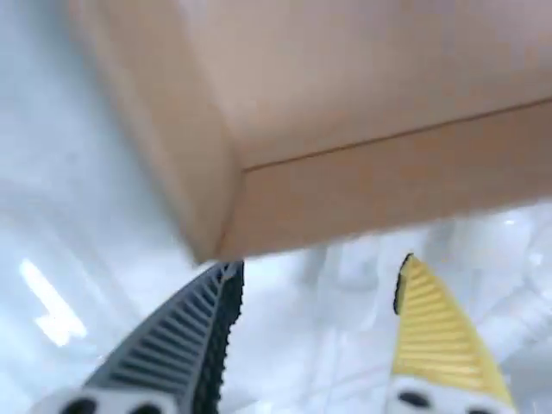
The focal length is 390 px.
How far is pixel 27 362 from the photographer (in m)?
0.17

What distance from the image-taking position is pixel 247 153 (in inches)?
5.39

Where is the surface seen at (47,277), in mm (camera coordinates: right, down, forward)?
(-90, 27, 153)

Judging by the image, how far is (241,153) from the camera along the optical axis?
0.14 meters

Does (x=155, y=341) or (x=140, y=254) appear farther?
(x=140, y=254)

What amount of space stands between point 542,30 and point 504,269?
0.09m

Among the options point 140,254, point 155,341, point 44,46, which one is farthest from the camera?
point 140,254

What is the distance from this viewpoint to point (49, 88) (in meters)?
0.13

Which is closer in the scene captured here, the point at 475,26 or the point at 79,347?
the point at 475,26

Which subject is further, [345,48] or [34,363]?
[34,363]

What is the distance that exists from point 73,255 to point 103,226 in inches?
0.71

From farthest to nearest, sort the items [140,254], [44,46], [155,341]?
[140,254] → [44,46] → [155,341]

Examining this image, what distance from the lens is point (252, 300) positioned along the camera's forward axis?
0.534 feet

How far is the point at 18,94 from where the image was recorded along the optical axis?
0.409 feet

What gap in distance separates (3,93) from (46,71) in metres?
0.02

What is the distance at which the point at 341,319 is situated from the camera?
16.7 cm

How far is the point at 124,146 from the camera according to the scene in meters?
0.13

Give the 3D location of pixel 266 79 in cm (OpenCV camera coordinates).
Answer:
(-0.3, -4.2, 12.6)

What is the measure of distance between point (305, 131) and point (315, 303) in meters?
0.07

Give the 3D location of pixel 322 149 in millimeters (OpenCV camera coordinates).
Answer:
(16, -20, 136)

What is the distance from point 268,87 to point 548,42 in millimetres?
90

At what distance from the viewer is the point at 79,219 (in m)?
0.14

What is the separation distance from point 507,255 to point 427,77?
79 millimetres
